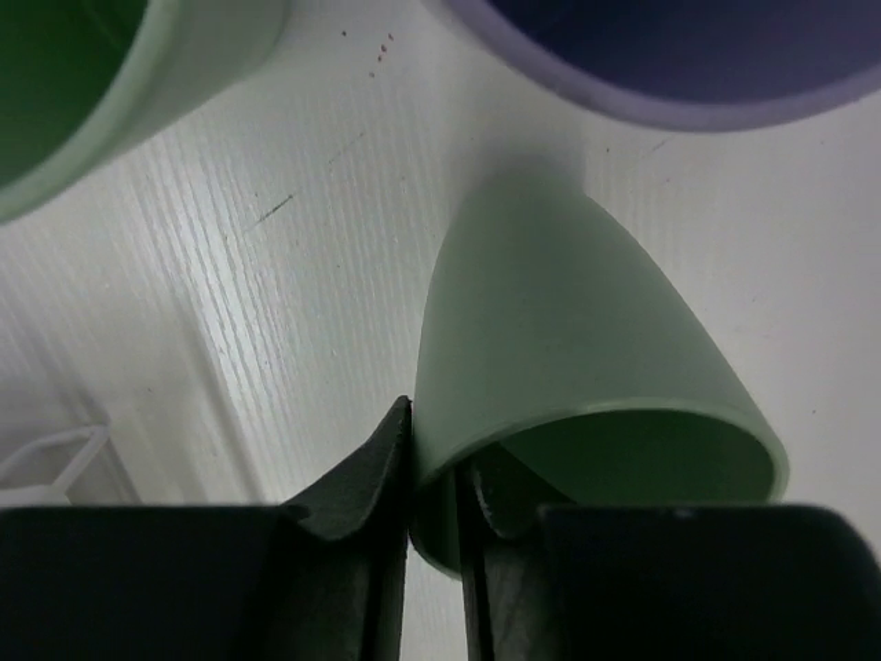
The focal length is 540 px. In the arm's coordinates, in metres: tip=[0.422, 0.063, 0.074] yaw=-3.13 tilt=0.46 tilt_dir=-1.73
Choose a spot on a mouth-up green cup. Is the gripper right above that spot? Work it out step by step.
Mouth-up green cup: at (99, 75)
Spot straight below the gripper: (418, 321)
Error right in the image ≈ -0.080 m
Error up in the image ≈ 0.085 m
Image right, in the arm's axes = (cos(yaw), sin(yaw)) = (cos(-3.13), sin(-3.13)) = (-1.000, -0.012)
Image up, in the arm's axes = (-sin(yaw), cos(yaw)) = (0.012, -1.000)
Move = error right * image right + error up * image up = -0.080 * (-1.000, -0.012) + 0.085 * (0.012, -1.000) = (0.081, -0.084) m
New position = tip + move = (0.422, 0.063) + (0.081, -0.084) = (0.503, -0.021) m
Length of the move = sqrt(0.081^2 + (-0.084)^2) = 0.117 m
Lined up (within 0.02 m)? 0.117 >= 0.02, so no
